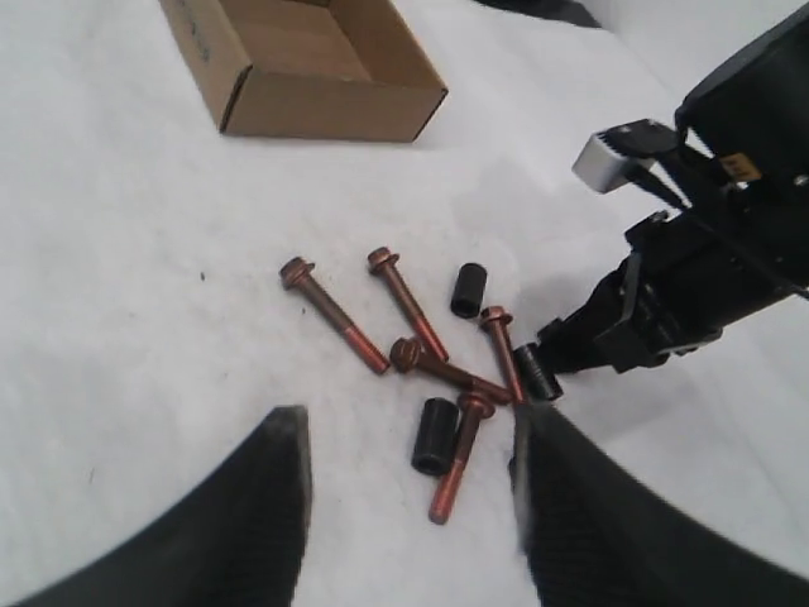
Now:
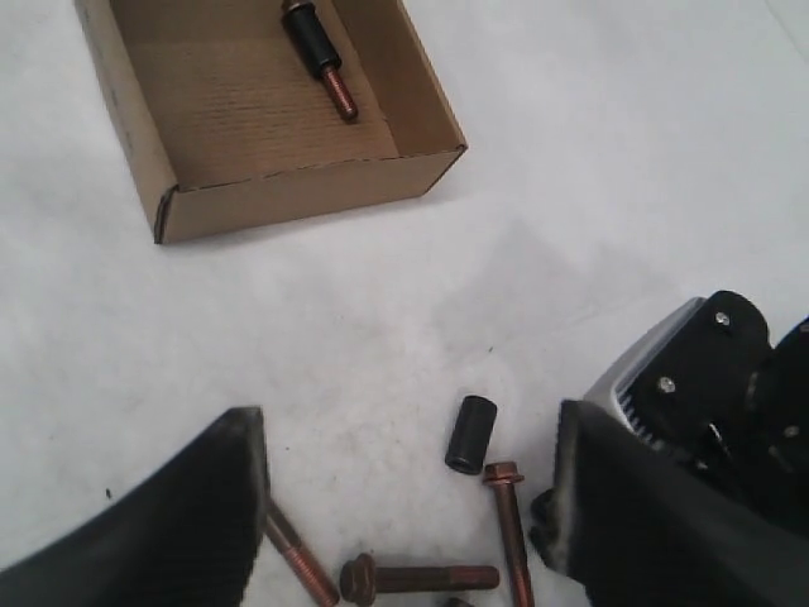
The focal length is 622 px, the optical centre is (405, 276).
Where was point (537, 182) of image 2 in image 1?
[498, 149]
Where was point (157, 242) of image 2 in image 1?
[223, 130]
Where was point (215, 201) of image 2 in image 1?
[276, 92]
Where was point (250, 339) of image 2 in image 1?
[297, 206]
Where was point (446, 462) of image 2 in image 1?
[450, 308]
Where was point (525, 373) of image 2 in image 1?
[504, 265]
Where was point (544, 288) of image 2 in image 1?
[511, 215]
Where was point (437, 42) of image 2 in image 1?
hidden
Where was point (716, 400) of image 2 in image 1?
moved
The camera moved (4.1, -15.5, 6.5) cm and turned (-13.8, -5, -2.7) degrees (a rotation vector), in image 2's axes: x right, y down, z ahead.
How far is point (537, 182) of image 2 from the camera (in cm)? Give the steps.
In image 1: (498, 149)
Lens distortion: small
Without the rotation = (498, 149) rotated by (13.8, 5, 2.7) degrees = (575, -16)
Parallax in y = -16 - 182 = -198 px
Pixels from centre = -16 - 276 = -292 px
Depth = (focal length × move down - pixels from centre × move ahead) / parallax = (622 × (-15.5) - (-292) × 6.5) / (-198) = (-9641 - (-1898)) / (-198) = -7743 / (-198) = 39.1 cm
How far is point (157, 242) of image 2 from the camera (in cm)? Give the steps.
In image 1: (223, 130)
Lens distortion: small
Without the rotation = (223, 130) rotated by (13.8, 5, 2.7) degrees = (278, -44)
Parallax in y = -44 - 242 = -286 px
Pixels from centre = -44 - 276 = -320 px
Depth = (focal length × move down - pixels from centre × move ahead) / parallax = (622 × (-15.5) - (-320) × 6.5) / (-286) = (-9641 - (-2080)) / (-286) = -7561 / (-286) = 26.4 cm
